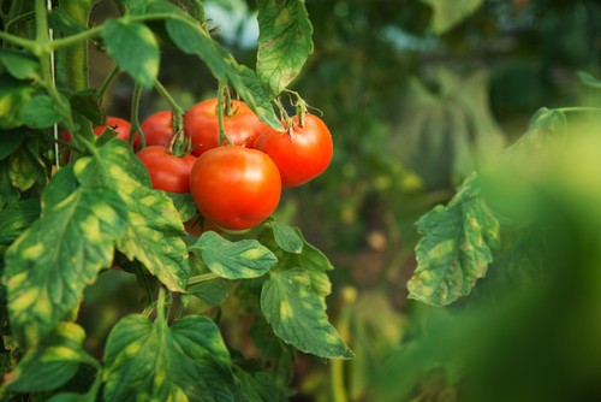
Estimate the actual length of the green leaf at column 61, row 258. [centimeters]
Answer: My estimate is 10.5 centimetres.
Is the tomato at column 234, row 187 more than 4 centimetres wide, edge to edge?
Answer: yes
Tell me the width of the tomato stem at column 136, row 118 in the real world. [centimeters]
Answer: 0.6 centimetres
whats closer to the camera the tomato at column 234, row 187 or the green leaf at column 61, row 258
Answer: Looks like the green leaf.
